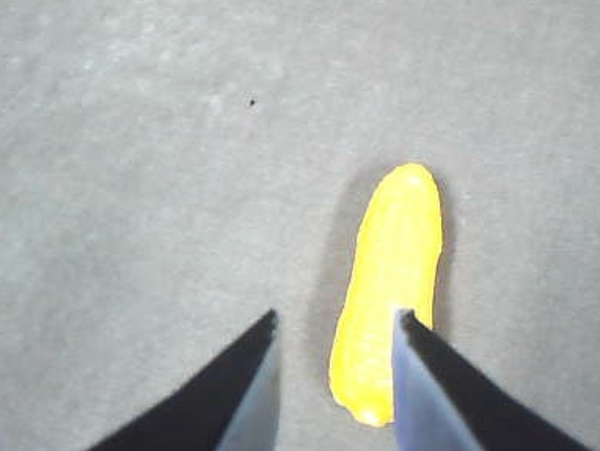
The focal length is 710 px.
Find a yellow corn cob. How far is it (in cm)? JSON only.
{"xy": [398, 253], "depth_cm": 33.1}
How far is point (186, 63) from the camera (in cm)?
44.0
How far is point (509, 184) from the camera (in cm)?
39.4
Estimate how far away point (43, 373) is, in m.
0.347
